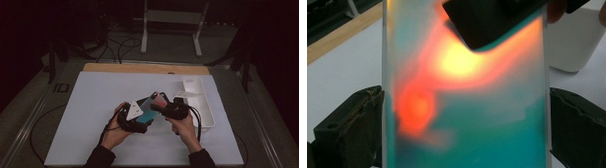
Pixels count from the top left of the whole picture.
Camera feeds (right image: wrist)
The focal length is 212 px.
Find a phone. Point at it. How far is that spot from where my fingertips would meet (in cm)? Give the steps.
Where the fingertips would meet: at (461, 106), depth ≈ 11.4 cm
Phone: at (466, 121), depth ≈ 8.9 cm
Forward = object depth - fingertip depth = 8.9 - 11.4 = -2.5 cm
Right of the fingertips ≈ 0.0 cm
Down from the fingertips ≈ 0.5 cm
Total distance = sqrt(forward^2 + right^2 + down^2) = sqrt((-2.5)^2 + 0.0^2 + 0.5^2) = 2.5 cm
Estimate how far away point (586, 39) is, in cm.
23.4
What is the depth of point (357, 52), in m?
0.372
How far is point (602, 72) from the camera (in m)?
0.275
